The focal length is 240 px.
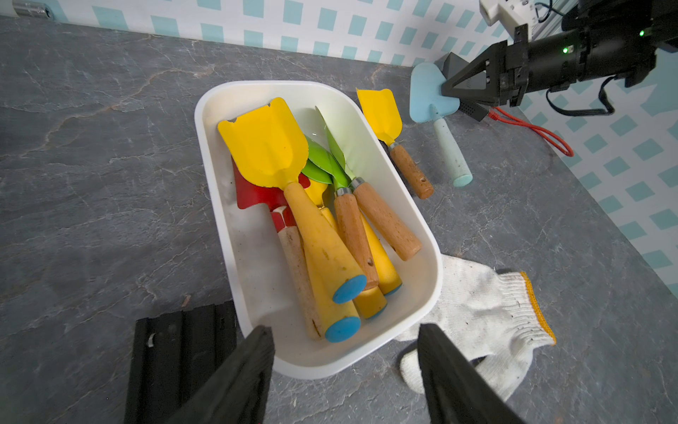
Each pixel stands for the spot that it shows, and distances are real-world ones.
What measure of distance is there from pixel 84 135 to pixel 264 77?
0.683ft

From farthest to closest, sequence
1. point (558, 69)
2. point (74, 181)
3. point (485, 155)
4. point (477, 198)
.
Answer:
point (485, 155) → point (477, 198) → point (558, 69) → point (74, 181)

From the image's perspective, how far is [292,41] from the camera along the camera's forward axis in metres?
0.418

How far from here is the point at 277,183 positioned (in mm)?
216

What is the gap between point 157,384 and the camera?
145mm

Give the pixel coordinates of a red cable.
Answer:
(532, 128)

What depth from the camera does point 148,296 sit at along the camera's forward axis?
179 millimetres

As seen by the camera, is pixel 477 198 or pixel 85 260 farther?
pixel 477 198

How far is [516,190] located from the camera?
0.409 metres

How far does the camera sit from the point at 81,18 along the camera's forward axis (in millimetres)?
306

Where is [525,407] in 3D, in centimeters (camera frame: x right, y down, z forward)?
(17.9, 18.5, 23.1)

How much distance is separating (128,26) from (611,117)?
89.3 centimetres

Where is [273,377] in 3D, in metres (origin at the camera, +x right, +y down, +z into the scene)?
(-0.053, 0.123, 0.181)

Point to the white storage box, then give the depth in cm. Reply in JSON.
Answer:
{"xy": [257, 84], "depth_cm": 23.2}

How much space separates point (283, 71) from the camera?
1.183 ft

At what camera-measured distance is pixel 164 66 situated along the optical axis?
29.0 centimetres

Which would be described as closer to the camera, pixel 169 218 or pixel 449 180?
pixel 169 218

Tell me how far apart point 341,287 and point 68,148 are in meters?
0.271

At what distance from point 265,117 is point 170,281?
16.1 centimetres
